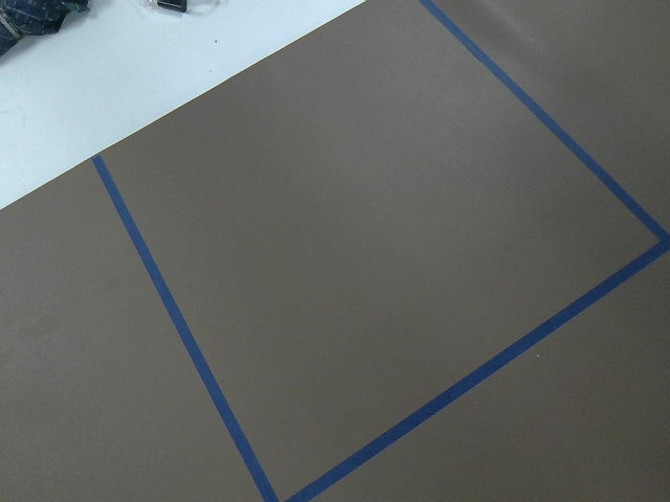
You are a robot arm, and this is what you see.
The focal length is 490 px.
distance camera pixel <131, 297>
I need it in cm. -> Its depth is about 46.2 cm.
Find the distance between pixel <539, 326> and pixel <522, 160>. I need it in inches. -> Approximately 6.4 in.
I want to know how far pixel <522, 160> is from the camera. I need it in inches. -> Depth: 18.5 in.
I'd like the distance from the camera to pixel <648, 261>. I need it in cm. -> It's roughly 42.3 cm from the lens.
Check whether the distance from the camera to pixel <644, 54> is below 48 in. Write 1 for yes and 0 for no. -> 1
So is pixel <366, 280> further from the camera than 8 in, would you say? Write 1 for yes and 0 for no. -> 1
